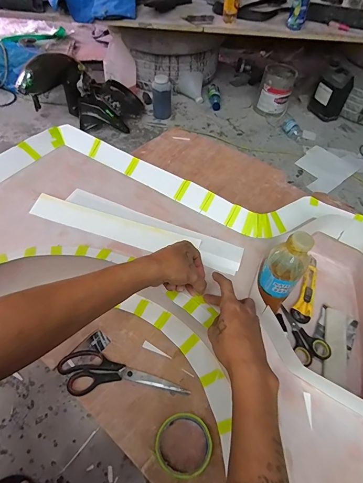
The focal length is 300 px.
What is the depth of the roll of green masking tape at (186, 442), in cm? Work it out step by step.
Edge pixels: (183, 412), (183, 479)
Actual size parallel to the image plane ≈ 10.7 cm
Apparent size = 479 - 412 = 67 px
Distance from the camera = focal length · actual size / apparent size = 300 · 10.7 / 67 = 47.9 cm
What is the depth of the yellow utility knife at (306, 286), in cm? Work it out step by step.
Edge pixels: (316, 261), (293, 318)
Actual size parallel to the image plane ≈ 12.6 cm
Apparent size = √((316 - 293)² + (318 - 261)²) = 61 px
Distance from the camera = focal length · actual size / apparent size = 300 · 12.6 / 61 = 62.0 cm
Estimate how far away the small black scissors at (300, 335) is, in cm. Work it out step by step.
Edge pixels: (283, 305), (319, 360)
Actual size parallel to the image plane ≈ 12.1 cm
Apparent size = √((319 - 283)² + (360 - 305)²) = 66 px
Distance from the camera = focal length · actual size / apparent size = 300 · 12.1 / 66 = 55.0 cm
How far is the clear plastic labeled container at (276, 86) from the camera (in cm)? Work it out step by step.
Edge pixels: (283, 63), (267, 115)
Actual size parallel to the image plane ≈ 28.2 cm
Apparent size = √((283 - 267)² + (115 - 63)²) = 54 px
Distance from the camera = focal length · actual size / apparent size = 300 · 28.2 / 54 = 156.7 cm
